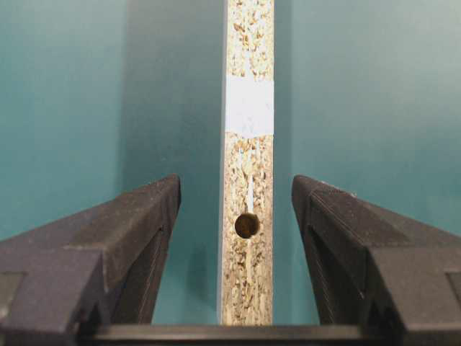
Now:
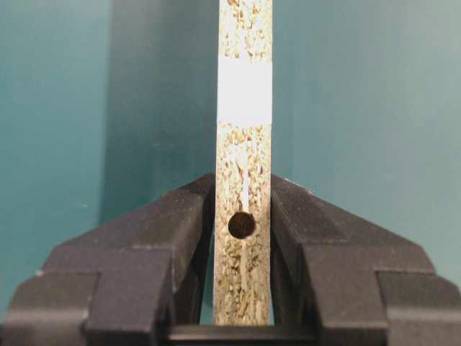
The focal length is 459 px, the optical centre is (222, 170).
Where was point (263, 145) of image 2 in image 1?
[266, 153]
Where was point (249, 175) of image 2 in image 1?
[253, 180]
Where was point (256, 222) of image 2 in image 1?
[260, 222]
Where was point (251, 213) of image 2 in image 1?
[256, 213]
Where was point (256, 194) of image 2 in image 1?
[259, 197]
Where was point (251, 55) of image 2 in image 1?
[255, 74]
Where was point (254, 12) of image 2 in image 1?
[258, 37]
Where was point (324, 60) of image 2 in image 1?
[323, 79]
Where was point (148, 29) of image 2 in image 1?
[160, 52]
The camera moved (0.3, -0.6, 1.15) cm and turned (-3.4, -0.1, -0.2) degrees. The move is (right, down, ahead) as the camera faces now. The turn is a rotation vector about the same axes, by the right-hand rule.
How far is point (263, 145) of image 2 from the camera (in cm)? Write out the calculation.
Same point in image 1: (266, 153)
Lens distortion: small
With the camera's turn undone = (266, 153) rotated by (3.4, 0.1, 0.2) degrees = (267, 126)
Disparity in y = 126 - 145 = -19 px
Pixels from centre = 126 - 170 = -44 px
Depth = (focal length * move down - pixels from centre * move ahead) / disparity = (459 * (-0.6) - (-44) * 1.15) / (-19) = (-275.4 - (-50.6)) / (-19) = -224.8 / (-19) = 11.8 cm
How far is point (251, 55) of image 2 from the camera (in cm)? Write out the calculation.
Same point in image 1: (255, 74)
Lens distortion: small
With the camera's turn undone = (255, 74) rotated by (3.4, 0.1, 0.2) degrees = (257, 45)
Disparity in y = 45 - 55 = -10 px
Pixels from centre = 45 - 170 = -125 px
Depth = (focal length * move down - pixels from centre * move ahead) / disparity = (459 * (-0.6) - (-125) * 1.15) / (-10) = (-275.4 - (-143.75)) / (-10) = -131.65 / (-10) = 13.2 cm
